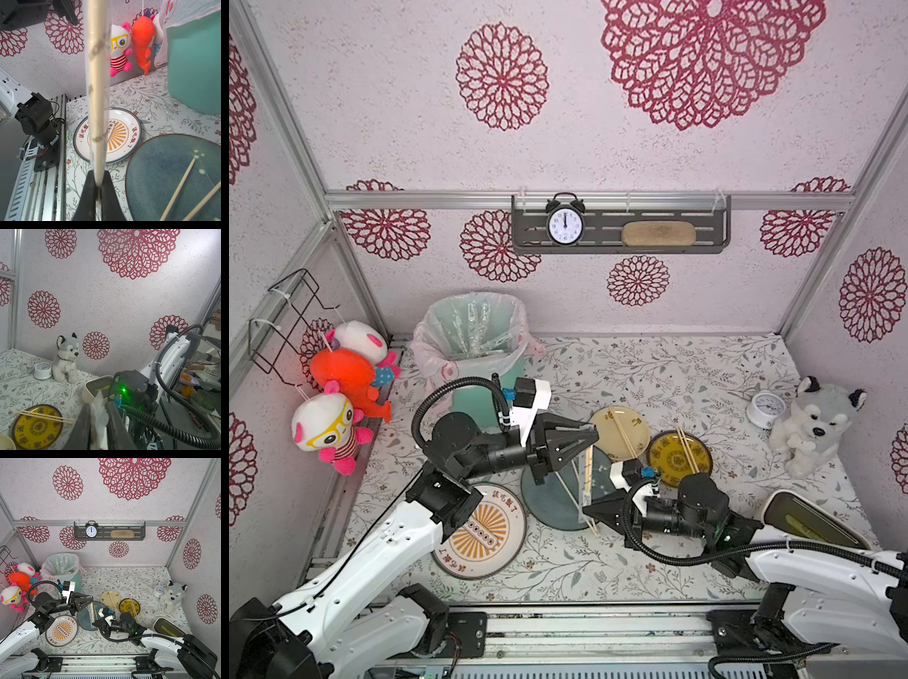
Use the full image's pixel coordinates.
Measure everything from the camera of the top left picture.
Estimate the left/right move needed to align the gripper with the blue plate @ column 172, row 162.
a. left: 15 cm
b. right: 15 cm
b

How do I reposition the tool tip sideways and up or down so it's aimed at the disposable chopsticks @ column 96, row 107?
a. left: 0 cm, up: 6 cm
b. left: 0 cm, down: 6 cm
a

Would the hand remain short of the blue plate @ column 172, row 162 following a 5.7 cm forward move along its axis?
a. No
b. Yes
b

